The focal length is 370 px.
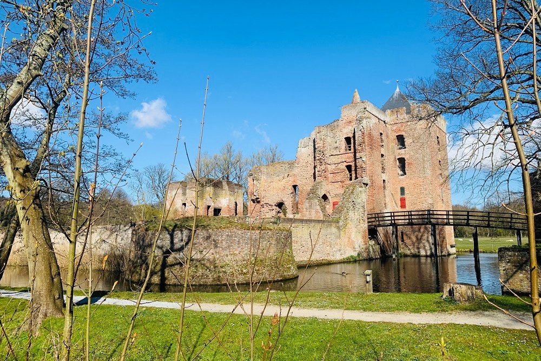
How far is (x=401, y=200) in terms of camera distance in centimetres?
3033

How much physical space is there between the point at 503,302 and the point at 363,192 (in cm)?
1677

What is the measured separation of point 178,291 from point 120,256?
6500 millimetres

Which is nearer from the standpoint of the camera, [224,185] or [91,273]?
[91,273]

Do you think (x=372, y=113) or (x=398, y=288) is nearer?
(x=398, y=288)

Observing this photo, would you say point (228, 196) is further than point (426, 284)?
Yes

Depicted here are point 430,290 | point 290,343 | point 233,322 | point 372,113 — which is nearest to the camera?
point 290,343

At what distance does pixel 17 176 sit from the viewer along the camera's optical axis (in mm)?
6527

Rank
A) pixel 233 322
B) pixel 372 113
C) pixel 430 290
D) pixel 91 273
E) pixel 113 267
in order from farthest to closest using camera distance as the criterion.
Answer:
pixel 372 113 → pixel 113 267 → pixel 430 290 → pixel 233 322 → pixel 91 273

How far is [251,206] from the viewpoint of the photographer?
2986 centimetres

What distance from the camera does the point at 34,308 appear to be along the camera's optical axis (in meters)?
5.95

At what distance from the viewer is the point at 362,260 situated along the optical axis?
23406 mm

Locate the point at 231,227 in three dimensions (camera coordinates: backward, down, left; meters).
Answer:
(-14.91, 1.90, 1.56)

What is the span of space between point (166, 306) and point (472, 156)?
308 inches

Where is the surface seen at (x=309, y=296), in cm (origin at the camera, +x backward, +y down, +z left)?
(-956, 300, -100)

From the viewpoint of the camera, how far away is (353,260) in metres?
22.7

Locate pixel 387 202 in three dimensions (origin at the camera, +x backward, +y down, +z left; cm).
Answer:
(-2839, 170, -900)

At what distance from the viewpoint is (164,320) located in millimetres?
6656

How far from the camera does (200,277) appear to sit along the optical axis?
13953 mm

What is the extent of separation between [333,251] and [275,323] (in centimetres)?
2064

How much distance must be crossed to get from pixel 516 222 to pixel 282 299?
1405 centimetres

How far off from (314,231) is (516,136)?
19.4 metres

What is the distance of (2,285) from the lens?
13219 millimetres
